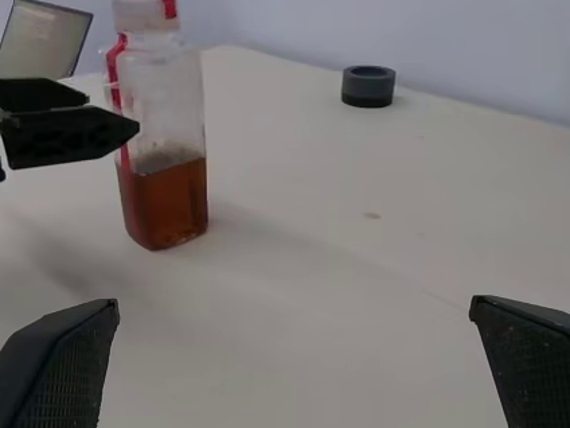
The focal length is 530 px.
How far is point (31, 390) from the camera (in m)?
0.066
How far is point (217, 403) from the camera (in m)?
0.258
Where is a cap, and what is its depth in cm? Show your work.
Position in the image: (137, 10)
Edge pixels: (113, 13), (176, 10)
Size in the image = sqrt((176 - 113)^2 + (13 - 10)^2) = 63 px
Physical size: about 3.7 cm
Distance = focal length * physical size / size in the image = 530 * 3.7 / 63 = 31.1 cm
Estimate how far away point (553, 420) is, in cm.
7.7
